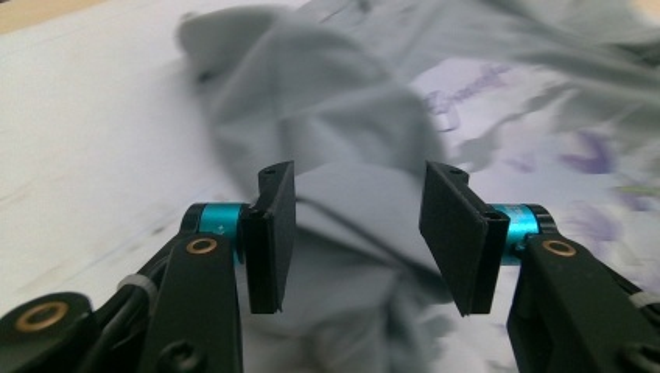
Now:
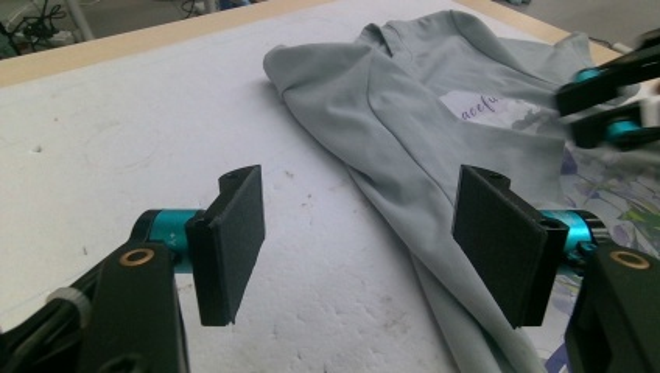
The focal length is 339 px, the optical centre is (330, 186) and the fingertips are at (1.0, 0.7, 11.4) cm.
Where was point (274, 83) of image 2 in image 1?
[194, 61]
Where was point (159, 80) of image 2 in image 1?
[56, 62]
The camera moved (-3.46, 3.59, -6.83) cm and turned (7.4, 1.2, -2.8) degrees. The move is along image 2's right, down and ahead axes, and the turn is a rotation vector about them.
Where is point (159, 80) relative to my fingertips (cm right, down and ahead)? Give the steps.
Same point in image 1: (56, 62)
Lens distortion: small
Corrected for the turn = (56, 62) rotated by (-7.4, -1.2, 2.8) degrees = (61, 95)
Disparity in x = 61 - 159 = -98 px
Pixels from centre = 61 - 330 = -269 px
Depth = (focal length * move right - pixels from centre * move ahead) / disparity = (339 * (-3.46) - (-269) * (-6.83)) / (-98) = (-1172.94 - 1837.27) / (-98) = -3010.21 / (-98) = 30.7 cm
Right of the camera ≈ -15.6 cm
Down from the camera ≈ -9.8 cm
Offset = (right, down, depth) - fingertips = (-15.6, -9.8, 30.7) - (1.0, 0.7, 11.4) = (-16.6, -10.5, 19.3) cm
Between the fingers? no
